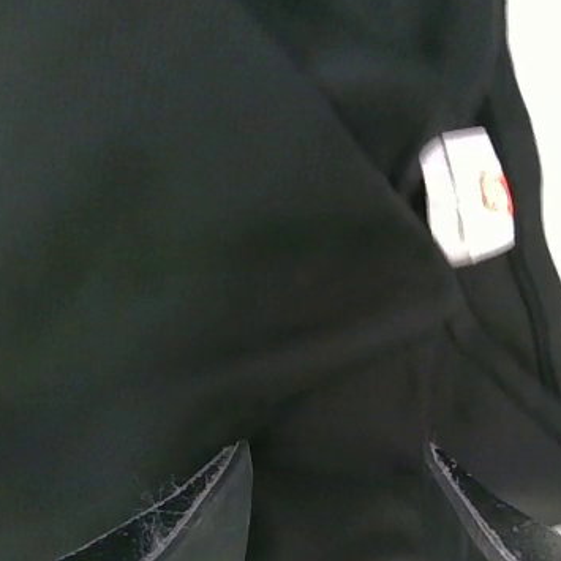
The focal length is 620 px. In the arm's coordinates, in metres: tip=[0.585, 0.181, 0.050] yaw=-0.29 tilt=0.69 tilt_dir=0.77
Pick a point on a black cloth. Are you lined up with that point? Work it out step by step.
Black cloth: pixel (138, 247)
Going straight down, the gripper lands at: (315, 444)
Gap right in the picture: about -0.038 m
Gap up in the picture: about 0.051 m
Picture right, in the arm's axes = (cos(yaw), sin(yaw)) = (cos(-0.29), sin(-0.29)) = (0.958, -0.286)
Picture up, in the arm's axes = (-sin(yaw), cos(yaw)) = (0.286, 0.958)
Move = gap right * picture right + gap up * picture up = -0.038 * (0.958, -0.286) + 0.051 * (0.286, 0.958) = (-0.022, 0.060) m
Goal = tip + move = (0.585, 0.181) + (-0.022, 0.060) = (0.563, 0.241) m
Length of the move = sqrt((-0.022)^2 + 0.060^2) = 0.064 m
Lined up (within 0.02 m)? 0.064 >= 0.02, so no
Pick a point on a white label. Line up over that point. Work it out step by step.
White label: pixel (471, 207)
Going straight down, the gripper lands at: (315, 444)
Gap right in the picture: about 0.048 m
Gap up in the picture: about 0.058 m
Picture right, in the arm's axes = (cos(yaw), sin(yaw)) = (cos(-0.29), sin(-0.29)) = (0.958, -0.286)
Picture up, in the arm's axes = (-sin(yaw), cos(yaw)) = (0.286, 0.958)
Move = gap right * picture right + gap up * picture up = 0.048 * (0.958, -0.286) + 0.058 * (0.286, 0.958) = (0.063, 0.042) m
Goal = tip + move = (0.585, 0.181) + (0.063, 0.042) = (0.648, 0.223) m
Length of the move = sqrt(0.063^2 + 0.042^2) = 0.076 m
Already lined up (within 0.02 m)? 0.076 >= 0.02, so no
